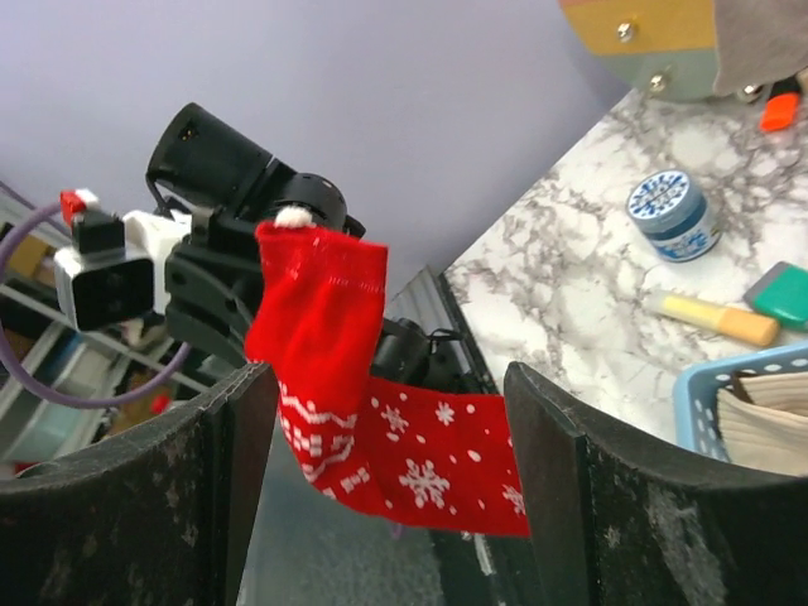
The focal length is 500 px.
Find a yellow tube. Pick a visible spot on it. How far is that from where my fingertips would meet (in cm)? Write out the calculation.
Where the fingertips would meet: pixel (388, 371), depth: about 14.9 cm
Yellow tube: pixel (713, 320), depth: about 42.4 cm
Ahead = object depth - fingertip depth = 42.4 - 14.9 = 27.5 cm
Right of the fingertips: about 27.1 cm
Down from the fingertips: about -0.8 cm
Distance = sqrt(ahead^2 + right^2 + down^2) = sqrt(27.5^2 + 27.1^2 + (-0.8)^2) = 38.6 cm
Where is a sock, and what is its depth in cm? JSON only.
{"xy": [393, 442], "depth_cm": 22.0}
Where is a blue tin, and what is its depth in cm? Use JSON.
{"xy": [676, 212], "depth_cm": 45.3}
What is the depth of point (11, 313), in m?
2.417
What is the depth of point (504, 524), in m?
0.205
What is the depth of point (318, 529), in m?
0.706
